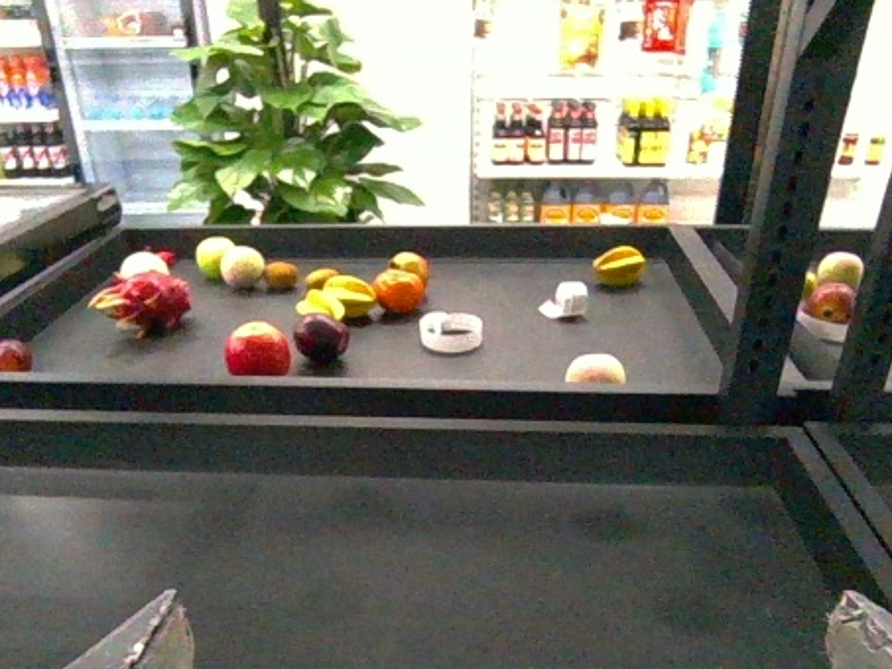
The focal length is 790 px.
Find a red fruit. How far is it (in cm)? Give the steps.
Location: (256, 347)
Endpoints: (225, 348), (288, 348)
Size in pixels = 288 - 225 = 63 px
True size ~ 8.8 cm
Distance from the camera = focal length * true size / size in pixels = 790 * 8.8 / 63 = 110.3 cm
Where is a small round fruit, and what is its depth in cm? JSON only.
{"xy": [12, 355], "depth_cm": 115.0}
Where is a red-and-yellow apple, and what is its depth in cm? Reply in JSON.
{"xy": [833, 298], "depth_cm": 129.1}
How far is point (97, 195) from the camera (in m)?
1.552
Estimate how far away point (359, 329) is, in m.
1.296
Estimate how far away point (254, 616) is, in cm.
72.9
